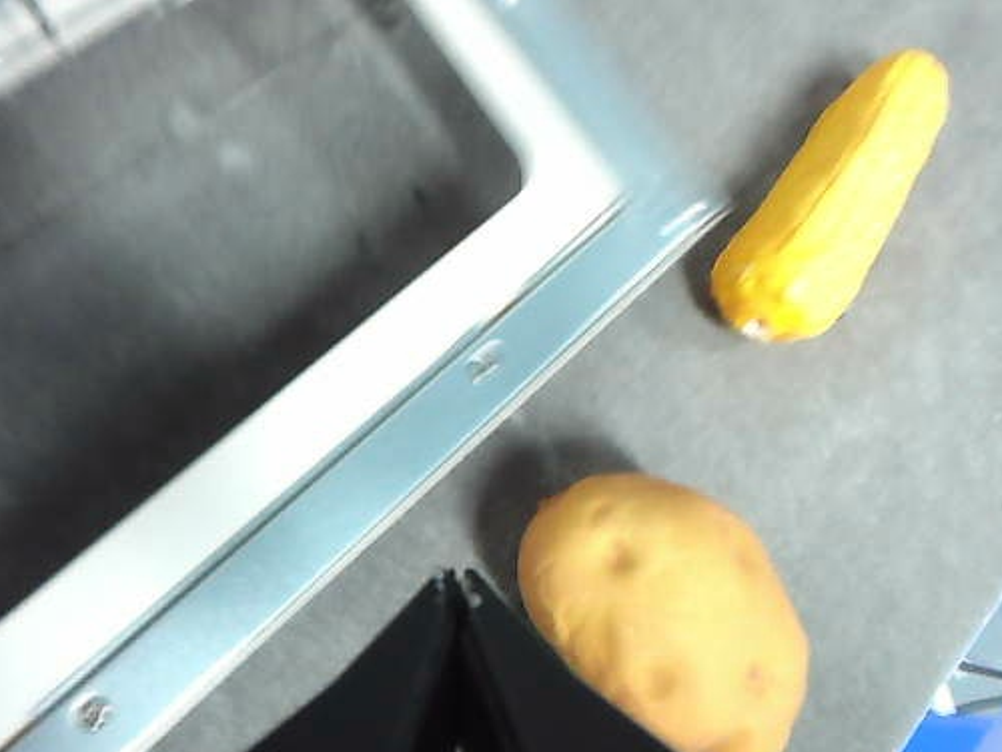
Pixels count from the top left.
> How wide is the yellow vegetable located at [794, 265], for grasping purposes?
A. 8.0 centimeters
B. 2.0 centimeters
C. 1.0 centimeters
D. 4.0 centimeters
D
